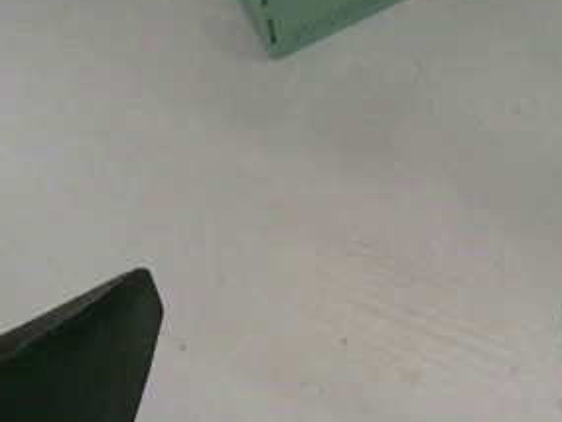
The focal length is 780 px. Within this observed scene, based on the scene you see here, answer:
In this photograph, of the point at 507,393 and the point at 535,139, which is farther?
the point at 535,139

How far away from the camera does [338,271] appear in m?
0.354

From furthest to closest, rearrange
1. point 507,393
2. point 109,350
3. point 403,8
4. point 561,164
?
point 403,8
point 561,164
point 507,393
point 109,350

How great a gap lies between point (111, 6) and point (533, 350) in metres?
0.266

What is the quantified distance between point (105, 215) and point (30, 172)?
4.2 centimetres

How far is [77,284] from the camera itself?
1.197ft

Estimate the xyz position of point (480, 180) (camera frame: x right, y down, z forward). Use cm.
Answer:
(9.5, -1.5, 35.9)

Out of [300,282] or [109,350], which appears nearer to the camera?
[109,350]

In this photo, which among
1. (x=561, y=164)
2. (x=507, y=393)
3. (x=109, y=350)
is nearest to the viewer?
(x=109, y=350)

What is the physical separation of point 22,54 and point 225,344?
177mm

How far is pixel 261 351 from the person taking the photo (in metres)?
0.348

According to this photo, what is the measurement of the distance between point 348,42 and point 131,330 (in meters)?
0.274

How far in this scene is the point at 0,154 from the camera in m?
0.386

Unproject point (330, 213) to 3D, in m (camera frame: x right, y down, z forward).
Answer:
(0.024, 0.001, 0.362)

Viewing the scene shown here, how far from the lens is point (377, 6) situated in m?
0.383

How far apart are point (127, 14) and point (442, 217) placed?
0.616ft

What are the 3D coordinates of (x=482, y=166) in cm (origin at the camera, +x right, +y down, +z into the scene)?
(9.6, -2.1, 36.1)

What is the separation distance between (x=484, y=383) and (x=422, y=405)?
2.9 cm

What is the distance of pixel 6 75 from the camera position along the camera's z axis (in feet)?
1.301

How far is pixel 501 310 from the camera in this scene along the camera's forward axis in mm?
342

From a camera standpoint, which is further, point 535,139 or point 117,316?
point 535,139

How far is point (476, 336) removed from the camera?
341 millimetres

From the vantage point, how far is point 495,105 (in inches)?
14.52
